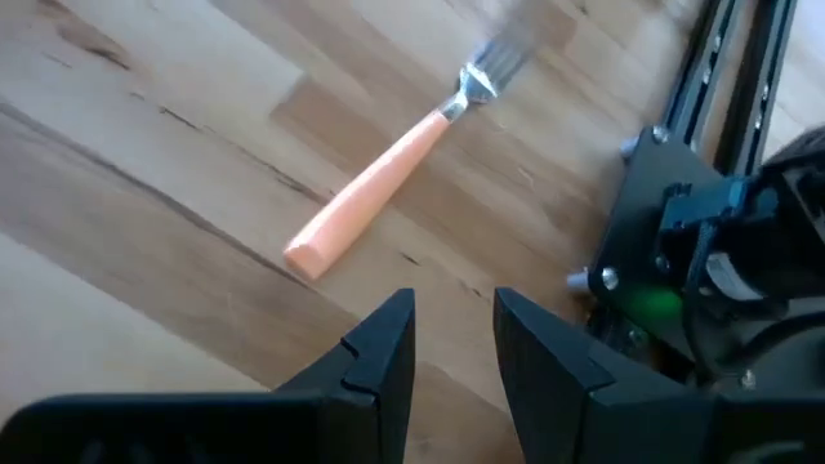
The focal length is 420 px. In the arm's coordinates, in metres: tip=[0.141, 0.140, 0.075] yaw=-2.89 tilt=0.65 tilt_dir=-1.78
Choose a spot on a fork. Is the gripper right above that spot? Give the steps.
Fork: pixel (337, 226)
Spot straight below the gripper: (374, 315)
Error right in the picture: about -0.021 m
Error up in the picture: about 0.039 m
Picture right, in the arm's axes = (cos(yaw), sin(yaw)) = (cos(-2.89), sin(-2.89)) = (-0.969, -0.249)
Picture up, in the arm's axes = (-sin(yaw), cos(yaw)) = (0.249, -0.969)
Move = error right * picture right + error up * picture up = -0.021 * (-0.969, -0.249) + 0.039 * (0.249, -0.969) = (0.030, -0.033) m
Target = tip + move = (0.141, 0.140) + (0.030, -0.033) = (0.171, 0.107) m
Length of the move = sqrt(0.030^2 + (-0.033)^2) = 0.045 m
Lined up (within 0.02 m)? 0.045 >= 0.02, so no
